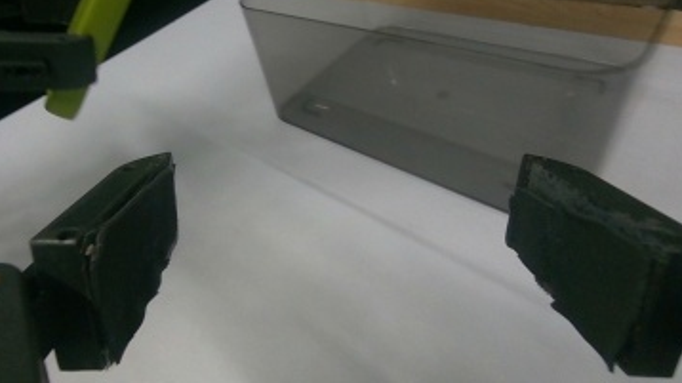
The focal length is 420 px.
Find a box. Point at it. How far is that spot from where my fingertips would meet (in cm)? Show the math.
Where the fingertips would meet: pixel (333, 177), depth ≈ 11.2 cm
Box: pixel (397, 6), depth ≈ 40.2 cm
Forward = object depth - fingertip depth = 40.2 - 11.2 = 29.0 cm
Right of the fingertips ≈ 8.5 cm
Down from the fingertips ≈ -14.9 cm
Total distance = √(forward² + right² + down²) = √(29.0² + 8.5² + (-14.9)²) = 33.7 cm
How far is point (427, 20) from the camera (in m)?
0.397
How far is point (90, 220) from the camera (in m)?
0.064
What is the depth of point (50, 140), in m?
0.395
